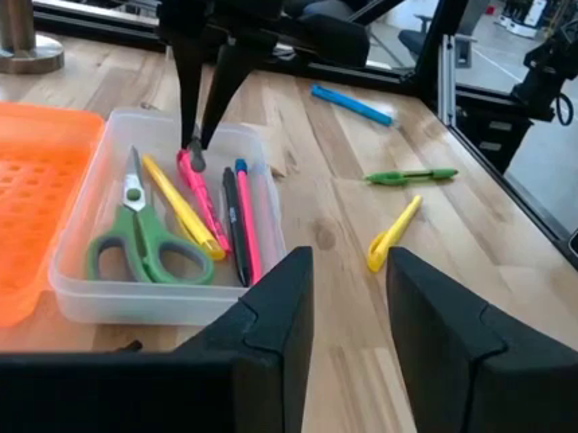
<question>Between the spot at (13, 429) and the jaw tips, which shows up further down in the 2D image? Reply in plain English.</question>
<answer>In the 2D image, the spot at (13, 429) appears further down.</answer>
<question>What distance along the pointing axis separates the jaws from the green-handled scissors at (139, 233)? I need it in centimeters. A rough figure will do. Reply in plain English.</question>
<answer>Ignoring sideways offset, the green-handled scissors at (139, 233) is ahead of the fingertips along the gripper's pointing direction by 17 centimeters.</answer>
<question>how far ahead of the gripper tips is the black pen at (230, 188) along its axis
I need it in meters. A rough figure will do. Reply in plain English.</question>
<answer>Along the gripper's pointing direction, the black pen at (230, 188) lies ahead of the fingertips by 0.25 meters.</answer>
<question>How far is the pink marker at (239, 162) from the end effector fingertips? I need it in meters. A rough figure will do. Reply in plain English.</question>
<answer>Straight-line range from the fingertips to the pink marker at (239, 162): 0.32 meters.</answer>
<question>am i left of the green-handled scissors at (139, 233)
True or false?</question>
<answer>False.</answer>
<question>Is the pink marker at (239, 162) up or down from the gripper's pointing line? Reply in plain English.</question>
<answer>To aim directly at the pink marker at (239, 162), the end effector must shift, in its own frame, down.</answer>
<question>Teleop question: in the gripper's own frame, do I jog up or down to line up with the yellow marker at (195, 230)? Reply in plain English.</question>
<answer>For pointing at the yellow marker at (195, 230), the required vertical shift in the tool frame is down.</answer>
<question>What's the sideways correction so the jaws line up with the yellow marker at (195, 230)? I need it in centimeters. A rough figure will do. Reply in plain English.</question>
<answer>The TCP must translate sideways to align with the yellow marker at (195, 230), by 10 centimeters left.</answer>
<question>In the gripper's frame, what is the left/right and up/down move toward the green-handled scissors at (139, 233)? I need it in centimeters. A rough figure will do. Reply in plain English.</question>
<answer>The alignment correction needed for the green-handled scissors at (139, 233) in gripper coordinates is 13 centimeters left and 7 centimeters down.</answer>
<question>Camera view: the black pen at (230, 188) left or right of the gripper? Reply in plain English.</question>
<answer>The black pen at (230, 188) lies to the gripper's left.</answer>
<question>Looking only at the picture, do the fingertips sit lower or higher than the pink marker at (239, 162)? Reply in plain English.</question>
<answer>In the picture, the fingertips appear lower than the pink marker at (239, 162).</answer>
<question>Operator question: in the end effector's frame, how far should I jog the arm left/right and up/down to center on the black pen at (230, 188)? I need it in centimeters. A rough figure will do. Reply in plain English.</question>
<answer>The alignment correction needed for the black pen at (230, 188) in gripper coordinates is 8 centimeters left and 7 centimeters down.</answer>
